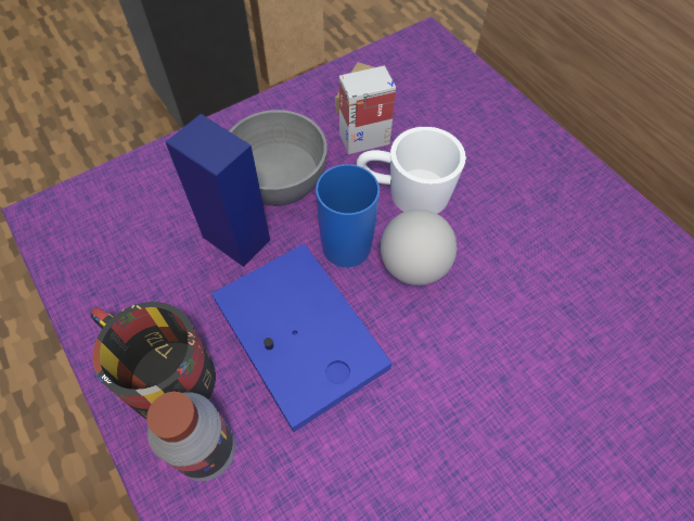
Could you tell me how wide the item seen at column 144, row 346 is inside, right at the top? approx. 6.5 cm
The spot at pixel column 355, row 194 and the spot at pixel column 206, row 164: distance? approx. 15.0 cm
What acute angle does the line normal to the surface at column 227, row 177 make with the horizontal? approx. 0 deg
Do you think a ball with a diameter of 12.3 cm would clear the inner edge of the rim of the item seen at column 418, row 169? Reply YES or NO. NO
